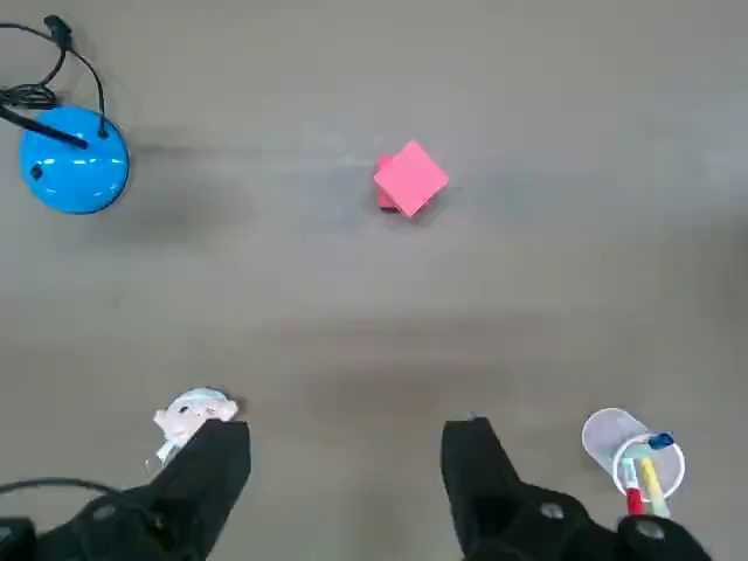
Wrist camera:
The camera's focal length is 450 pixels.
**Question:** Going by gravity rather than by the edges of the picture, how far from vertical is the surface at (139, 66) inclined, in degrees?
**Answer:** Roughly 90°.

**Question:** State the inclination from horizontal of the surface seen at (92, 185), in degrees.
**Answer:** Roughly 6°.

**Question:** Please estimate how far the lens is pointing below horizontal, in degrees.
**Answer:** Roughly 84°.

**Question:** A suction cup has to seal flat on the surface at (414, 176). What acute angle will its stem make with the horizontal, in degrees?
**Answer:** Roughly 90°.

